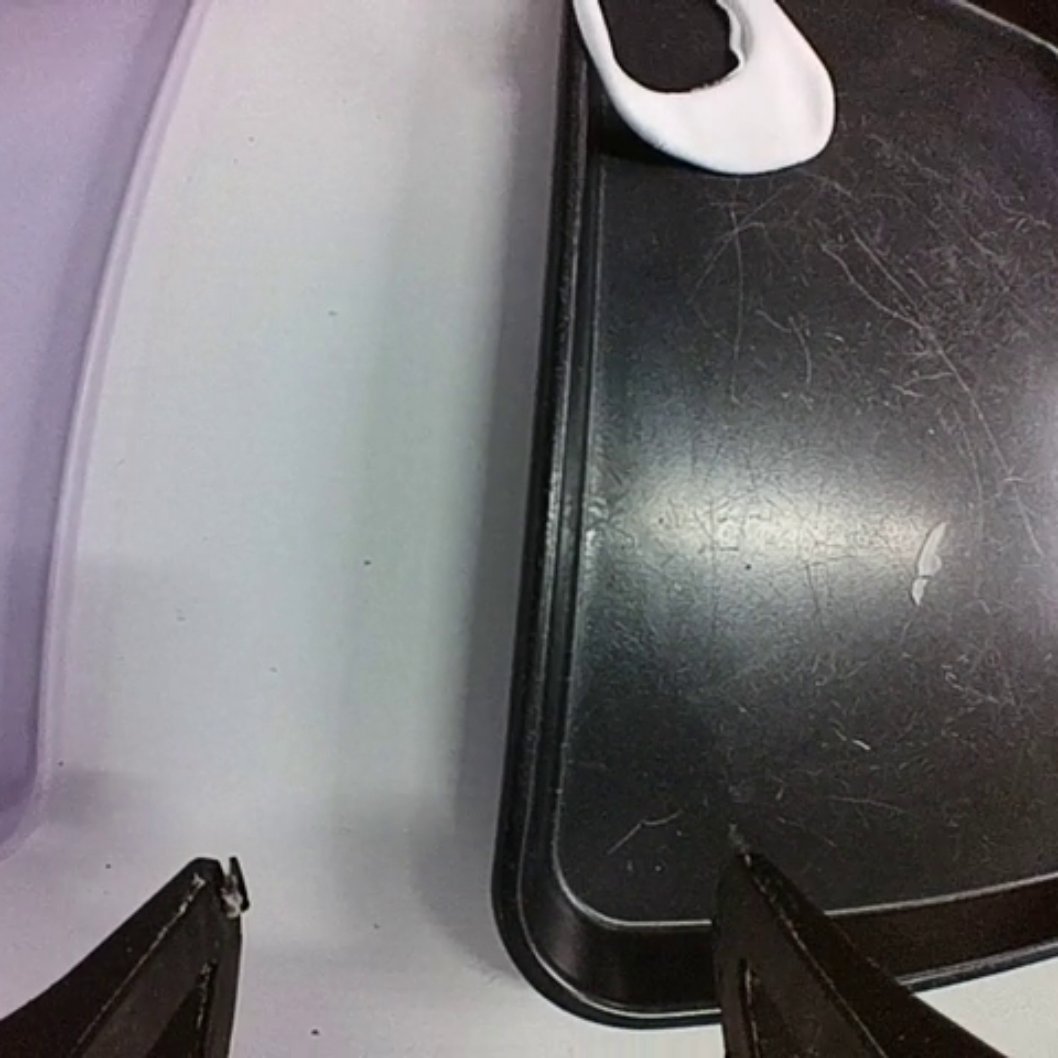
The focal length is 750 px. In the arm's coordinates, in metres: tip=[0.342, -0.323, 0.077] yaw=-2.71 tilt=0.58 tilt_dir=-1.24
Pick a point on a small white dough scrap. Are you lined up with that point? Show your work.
Small white dough scrap: at (761, 120)
Where the gripper would land: (458, 792)
Error right in the picture ≈ 0.083 m
Error up in the picture ≈ 0.173 m
Picture right, in the arm's axes = (cos(yaw), sin(yaw)) = (cos(-2.71), sin(-2.71)) = (-0.908, -0.418)
Picture up, in the arm's axes = (-sin(yaw), cos(yaw)) = (0.418, -0.908)
Move = error right * picture right + error up * picture up = 0.083 * (-0.908, -0.418) + 0.173 * (0.418, -0.908) = (-0.003, -0.192) m
New position = tip + move = (0.342, -0.323) + (-0.003, -0.192) = (0.339, -0.515) m
Distance to move = sqrt((-0.003)^2 + (-0.192)^2) = 0.192 m
Lined up (within 0.02 m)? 0.192 >= 0.02, so no
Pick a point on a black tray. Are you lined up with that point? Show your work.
Black tray: at (865, 347)
Where the gripper would land: (458, 792)
Error right in the picture ≈ 0.108 m
Error up in the picture ≈ 0.109 m
Picture right, in the arm's axes = (cos(yaw), sin(yaw)) = (cos(-2.71), sin(-2.71)) = (-0.908, -0.418)
Picture up, in the arm's axes = (-sin(yaw), cos(yaw)) = (0.418, -0.908)
Move = error right * picture right + error up * picture up = 0.108 * (-0.908, -0.418) + 0.109 * (0.418, -0.908) = (-0.053, -0.144) m
New position = tip + move = (0.342, -0.323) + (-0.053, -0.144) = (0.289, -0.467) m
Distance to move = sqrt((-0.053)^2 + (-0.144)^2) = 0.153 m
Lined up (within 0.02 m)? 0.153 >= 0.02, so no
